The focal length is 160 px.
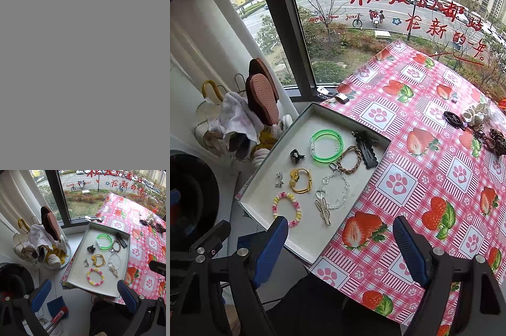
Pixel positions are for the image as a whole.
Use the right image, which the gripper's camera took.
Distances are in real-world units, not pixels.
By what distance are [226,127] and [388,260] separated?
23.62 inches

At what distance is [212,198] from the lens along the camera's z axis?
632 mm

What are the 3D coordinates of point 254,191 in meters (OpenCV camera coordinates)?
(-0.195, 0.052, 0.340)

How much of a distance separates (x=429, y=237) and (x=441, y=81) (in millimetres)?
496

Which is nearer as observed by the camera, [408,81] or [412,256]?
[412,256]

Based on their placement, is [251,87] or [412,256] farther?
[251,87]

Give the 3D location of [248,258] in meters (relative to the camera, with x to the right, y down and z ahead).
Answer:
(-0.050, 0.049, 0.070)

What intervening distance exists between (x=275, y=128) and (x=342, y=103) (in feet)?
1.678

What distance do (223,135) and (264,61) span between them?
33.8cm

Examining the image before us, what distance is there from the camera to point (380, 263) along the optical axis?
0.918 feet

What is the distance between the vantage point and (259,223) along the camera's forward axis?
0.293 meters

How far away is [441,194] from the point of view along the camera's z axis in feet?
1.019

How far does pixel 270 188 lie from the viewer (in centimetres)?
34.1

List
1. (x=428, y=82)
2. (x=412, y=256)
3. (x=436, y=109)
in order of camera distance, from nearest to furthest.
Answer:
(x=412, y=256) → (x=436, y=109) → (x=428, y=82)

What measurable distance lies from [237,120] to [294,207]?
0.383 m

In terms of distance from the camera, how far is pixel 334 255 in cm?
29.3

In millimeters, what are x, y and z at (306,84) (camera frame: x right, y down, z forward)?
(-171, -460, 805)

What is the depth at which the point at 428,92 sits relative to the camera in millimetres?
405

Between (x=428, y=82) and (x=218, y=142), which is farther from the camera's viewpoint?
(x=218, y=142)

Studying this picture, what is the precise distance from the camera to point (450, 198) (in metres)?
0.305

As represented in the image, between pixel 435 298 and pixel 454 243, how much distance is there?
13.28 inches

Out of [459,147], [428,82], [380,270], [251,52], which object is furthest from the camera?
[251,52]

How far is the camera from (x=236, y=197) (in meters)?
0.326
